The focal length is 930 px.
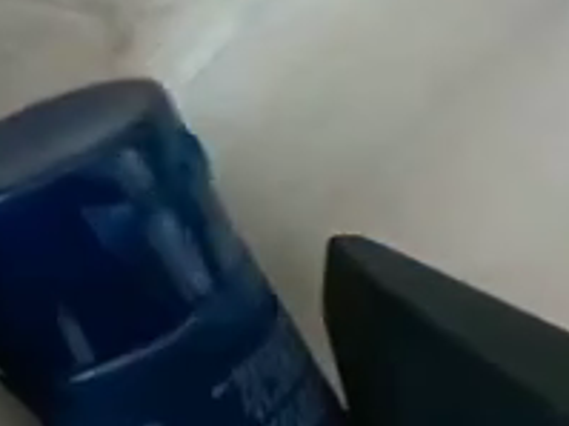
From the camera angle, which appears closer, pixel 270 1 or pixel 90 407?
pixel 90 407

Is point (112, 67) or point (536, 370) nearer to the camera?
point (536, 370)

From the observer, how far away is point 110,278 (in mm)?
84

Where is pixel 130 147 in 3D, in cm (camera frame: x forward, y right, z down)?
(8.3, -1.4, -0.6)

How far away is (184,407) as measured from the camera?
0.088 meters

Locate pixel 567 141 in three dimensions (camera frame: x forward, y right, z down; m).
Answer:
(0.125, 0.034, -0.009)

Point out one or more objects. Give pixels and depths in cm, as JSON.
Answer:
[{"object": "small dark blue plastic tube", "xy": [141, 333], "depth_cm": 8.6}]

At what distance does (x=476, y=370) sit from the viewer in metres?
0.082

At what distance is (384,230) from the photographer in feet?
0.387

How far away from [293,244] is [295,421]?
0.026 metres

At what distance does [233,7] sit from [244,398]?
0.046 m

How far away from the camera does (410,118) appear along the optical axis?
0.118 meters

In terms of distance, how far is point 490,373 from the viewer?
3.15 inches

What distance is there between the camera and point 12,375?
0.088m

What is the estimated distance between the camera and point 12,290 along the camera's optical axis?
8.3 cm

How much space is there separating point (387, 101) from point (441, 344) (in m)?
0.039
